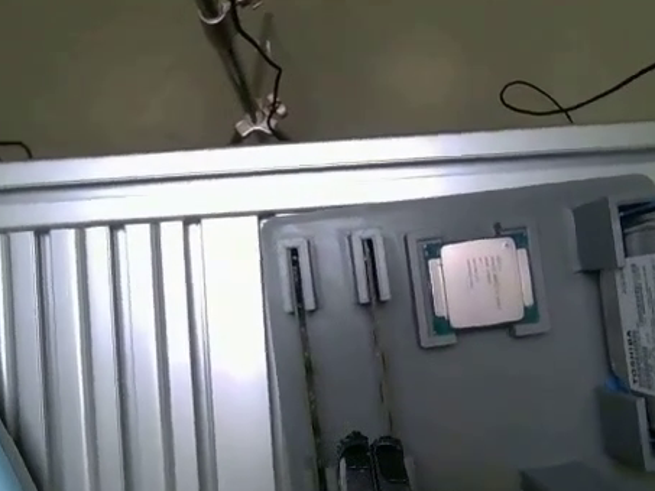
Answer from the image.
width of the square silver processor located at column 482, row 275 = 3.8 centimetres.
